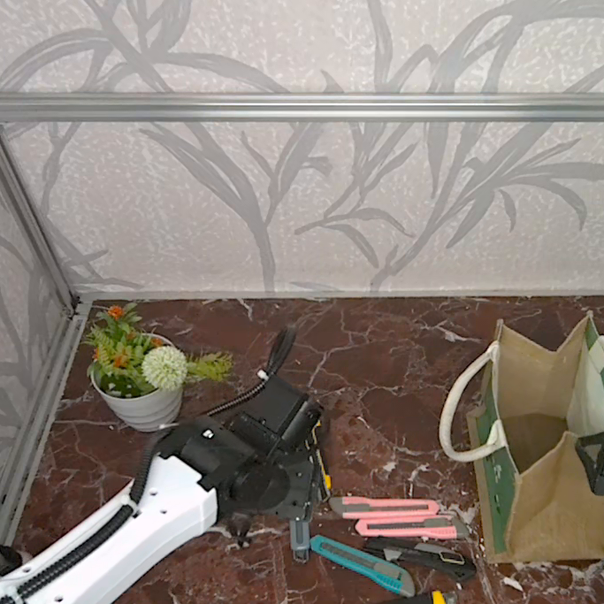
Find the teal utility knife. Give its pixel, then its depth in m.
(394, 578), 0.876 m
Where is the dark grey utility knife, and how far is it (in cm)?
(427, 560), 89.8 cm
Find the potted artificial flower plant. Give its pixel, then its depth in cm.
(139, 377), 93.4 cm
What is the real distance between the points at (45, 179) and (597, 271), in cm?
99.9
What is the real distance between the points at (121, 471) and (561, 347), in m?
0.673
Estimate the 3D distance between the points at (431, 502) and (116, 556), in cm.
57.3
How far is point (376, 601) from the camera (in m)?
0.874
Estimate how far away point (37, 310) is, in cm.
119.1
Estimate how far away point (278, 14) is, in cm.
88.4
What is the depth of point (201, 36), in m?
0.903
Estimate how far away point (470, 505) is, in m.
0.964
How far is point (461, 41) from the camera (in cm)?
91.5
